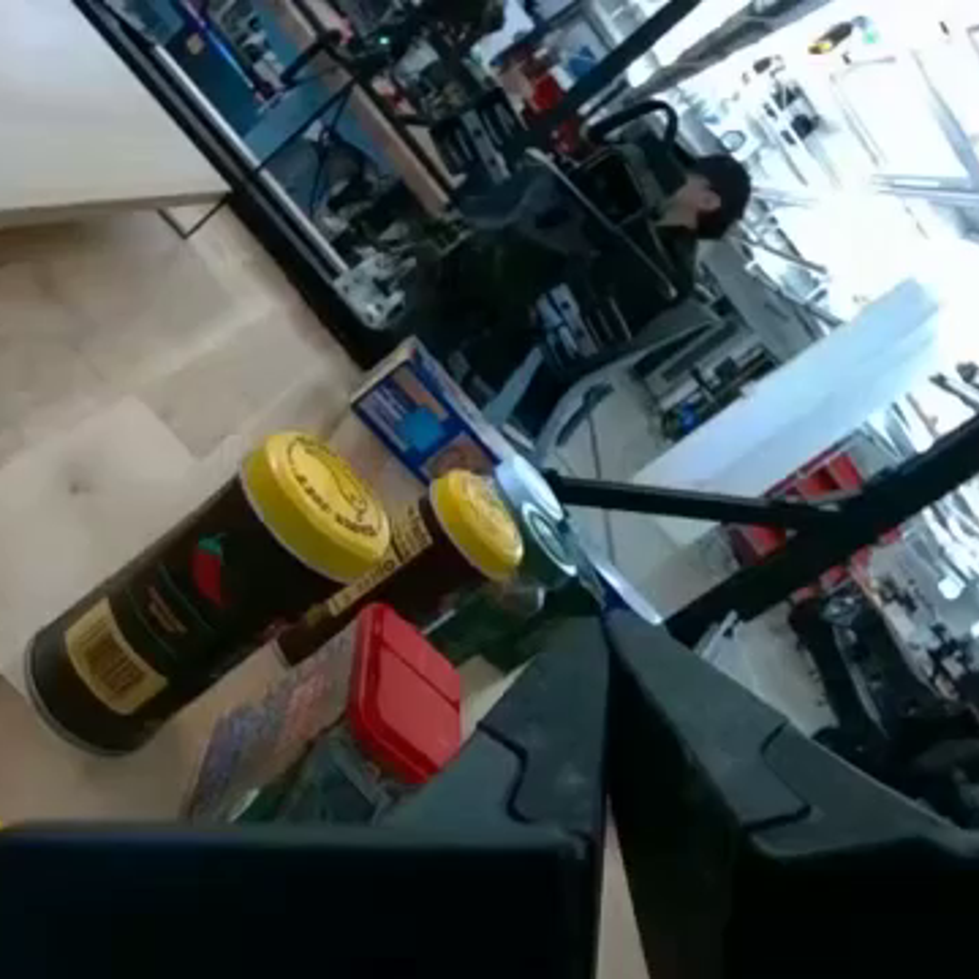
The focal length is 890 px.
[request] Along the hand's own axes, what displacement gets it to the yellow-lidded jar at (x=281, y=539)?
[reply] left by 7.3 cm, down by 3.8 cm, forward by 12.6 cm
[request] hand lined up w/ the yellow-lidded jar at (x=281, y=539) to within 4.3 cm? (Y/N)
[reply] N
